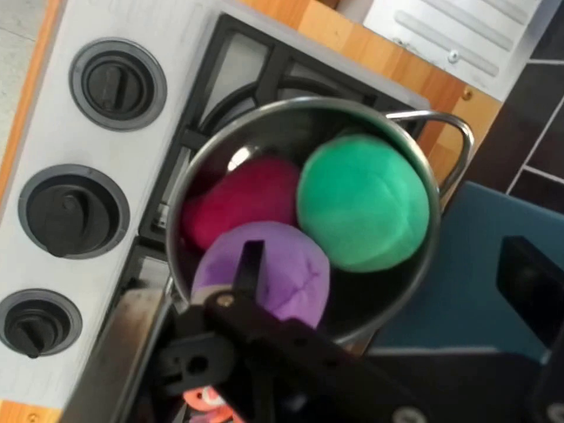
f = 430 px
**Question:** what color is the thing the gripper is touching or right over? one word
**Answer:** purple

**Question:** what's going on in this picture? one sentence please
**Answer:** a robot gripper is reaching over a metal pot on a toy-like stove, with rounded green, purple and dark red soft-looking things inside the pot.

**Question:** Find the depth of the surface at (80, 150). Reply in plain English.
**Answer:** I'd say 23.4 centimetres.

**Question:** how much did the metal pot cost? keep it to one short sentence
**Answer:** i can't tell the price of the pot from a photo.

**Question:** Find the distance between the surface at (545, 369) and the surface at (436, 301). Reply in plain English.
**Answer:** approx 14.8 centimetres

